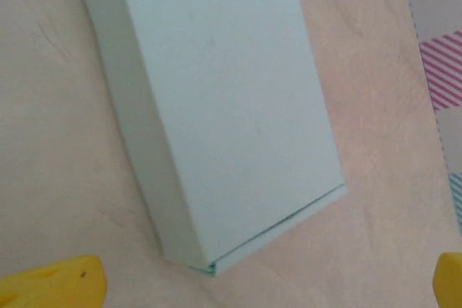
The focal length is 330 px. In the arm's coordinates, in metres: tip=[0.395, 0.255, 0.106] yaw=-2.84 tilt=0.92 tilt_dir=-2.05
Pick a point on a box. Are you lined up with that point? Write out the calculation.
Box: at (226, 97)
Where the gripper would land if lowered straight down: (141, 241)
Error right in the image ≈ 0.017 m
Error up in the image ≈ 0.065 m
Image right, in the arm's axes = (cos(yaw), sin(yaw)) = (cos(-2.84), sin(-2.84)) = (-0.955, -0.297)
Image up, in the arm's axes = (-sin(yaw), cos(yaw)) = (0.297, -0.955)
Move = error right × image right + error up × image up = 0.017 × (-0.955, -0.297) + 0.065 × (0.297, -0.955) = (0.003, -0.067) m
Goal = tip + move = (0.395, 0.255) + (0.003, -0.067) = (0.398, 0.188) m
Length of the move = √(0.003² + (-0.067)²) = 0.067 m
Lined up (within 0.02 m)? 0.067 ≥ 0.02, so no
